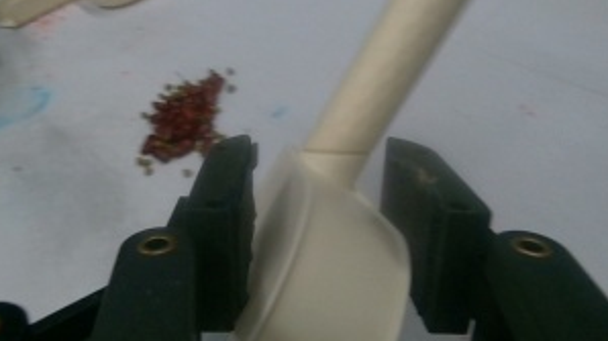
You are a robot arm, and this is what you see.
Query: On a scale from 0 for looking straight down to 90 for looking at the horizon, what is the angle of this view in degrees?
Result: roughly 41 degrees
